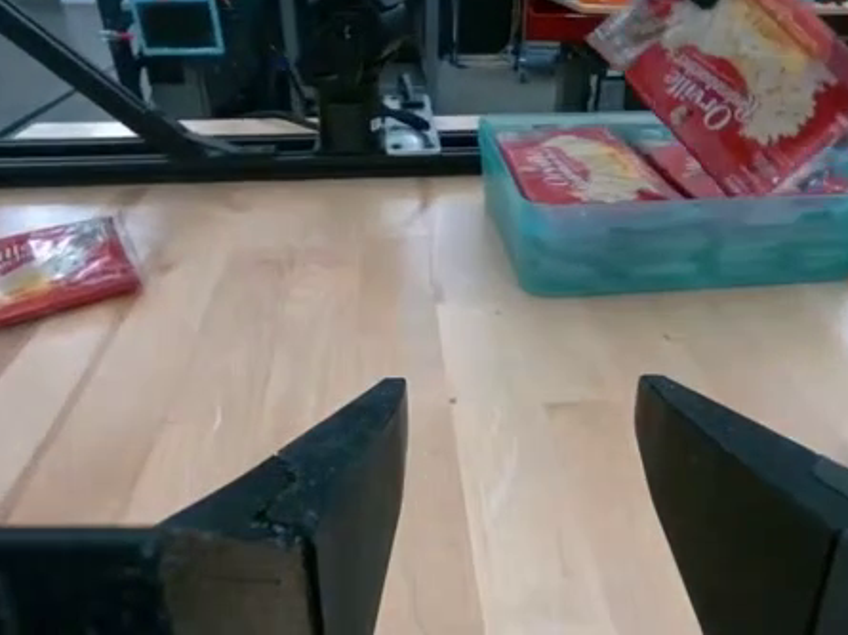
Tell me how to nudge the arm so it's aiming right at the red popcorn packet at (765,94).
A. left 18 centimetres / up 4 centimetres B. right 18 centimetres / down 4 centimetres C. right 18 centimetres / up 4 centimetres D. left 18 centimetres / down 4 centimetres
C.
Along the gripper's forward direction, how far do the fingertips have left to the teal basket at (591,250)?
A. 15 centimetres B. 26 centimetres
B.
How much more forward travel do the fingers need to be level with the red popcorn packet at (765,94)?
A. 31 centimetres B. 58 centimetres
A.
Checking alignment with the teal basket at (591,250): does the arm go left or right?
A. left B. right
B.
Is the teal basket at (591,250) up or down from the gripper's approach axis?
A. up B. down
B.
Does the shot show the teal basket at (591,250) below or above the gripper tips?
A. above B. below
A.
